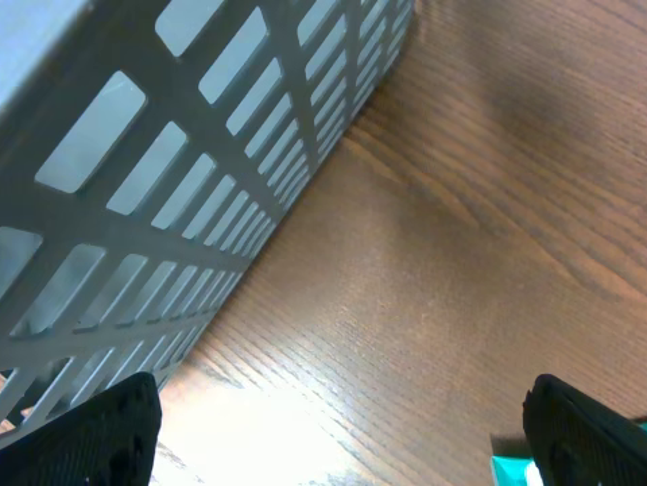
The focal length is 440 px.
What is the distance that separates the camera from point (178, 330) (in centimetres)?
24.7

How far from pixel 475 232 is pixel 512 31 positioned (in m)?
0.158

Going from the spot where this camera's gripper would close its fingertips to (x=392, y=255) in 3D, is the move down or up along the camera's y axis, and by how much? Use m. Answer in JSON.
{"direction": "up", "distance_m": 0.025}

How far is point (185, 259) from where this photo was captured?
0.189 metres

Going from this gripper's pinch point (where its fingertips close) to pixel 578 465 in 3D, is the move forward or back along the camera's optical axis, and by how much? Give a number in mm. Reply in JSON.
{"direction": "back", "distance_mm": 19}

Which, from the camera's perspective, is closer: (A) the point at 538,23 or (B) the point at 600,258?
(B) the point at 600,258

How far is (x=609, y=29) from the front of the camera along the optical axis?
317mm

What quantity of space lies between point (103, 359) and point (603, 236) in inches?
12.19

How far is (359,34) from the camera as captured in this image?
209 mm

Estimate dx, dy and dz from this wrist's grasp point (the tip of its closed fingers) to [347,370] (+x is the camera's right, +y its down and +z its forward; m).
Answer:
(0.014, 0.054, 0.206)

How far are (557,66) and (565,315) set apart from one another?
0.597ft

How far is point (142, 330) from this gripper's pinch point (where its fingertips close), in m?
0.132

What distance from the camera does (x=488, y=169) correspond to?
0.311 m

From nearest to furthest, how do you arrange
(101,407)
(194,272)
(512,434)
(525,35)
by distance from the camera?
(101,407) < (194,272) < (512,434) < (525,35)

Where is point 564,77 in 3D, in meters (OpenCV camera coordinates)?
(0.178, -0.122, 0.315)

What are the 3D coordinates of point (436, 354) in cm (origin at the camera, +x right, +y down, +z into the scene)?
(7.7, 7.6, 29.5)

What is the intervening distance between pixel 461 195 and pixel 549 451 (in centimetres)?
24.4

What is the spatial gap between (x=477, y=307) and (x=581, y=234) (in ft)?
0.291

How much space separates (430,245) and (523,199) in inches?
2.90

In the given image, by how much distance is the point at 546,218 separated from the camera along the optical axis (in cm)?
30.1

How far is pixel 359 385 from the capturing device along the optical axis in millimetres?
298

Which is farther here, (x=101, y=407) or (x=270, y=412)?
(x=270, y=412)

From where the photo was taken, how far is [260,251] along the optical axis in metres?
0.320

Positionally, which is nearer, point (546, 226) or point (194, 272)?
point (194, 272)

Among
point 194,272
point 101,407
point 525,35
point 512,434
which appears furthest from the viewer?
point 525,35

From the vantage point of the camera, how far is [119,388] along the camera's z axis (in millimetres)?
85

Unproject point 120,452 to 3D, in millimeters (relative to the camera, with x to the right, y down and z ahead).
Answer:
(-39, 40, 84)
